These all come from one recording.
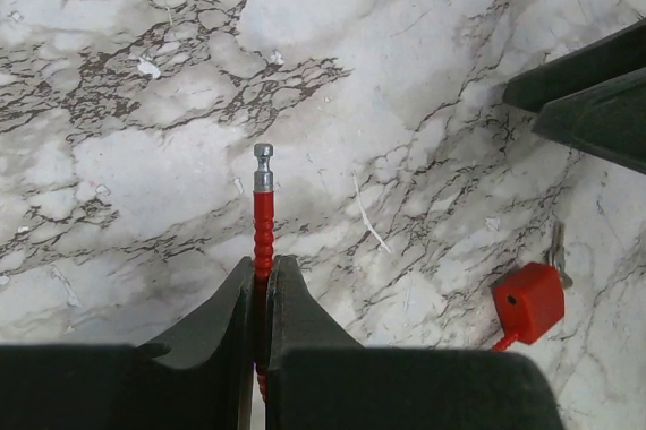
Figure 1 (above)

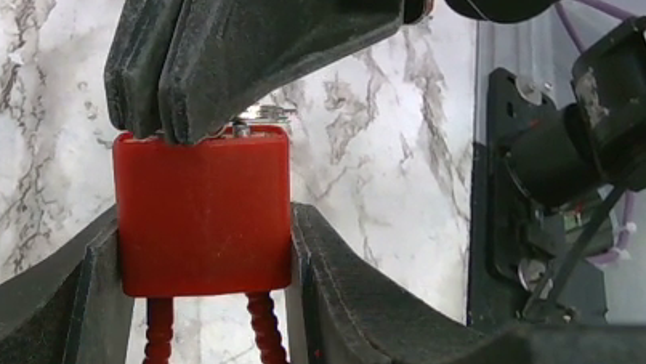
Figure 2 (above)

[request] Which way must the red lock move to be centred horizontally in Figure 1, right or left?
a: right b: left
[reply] b
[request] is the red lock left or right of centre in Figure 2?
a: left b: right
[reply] a
